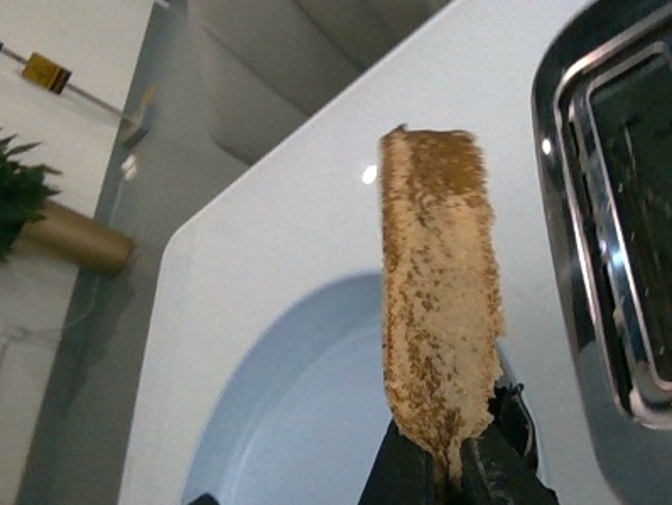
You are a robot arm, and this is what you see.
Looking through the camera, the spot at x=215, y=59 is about 1088 mm away.
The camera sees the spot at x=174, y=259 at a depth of 1071 mm.
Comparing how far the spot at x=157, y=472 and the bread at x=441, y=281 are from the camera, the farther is the spot at x=157, y=472.
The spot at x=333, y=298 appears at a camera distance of 289 mm.
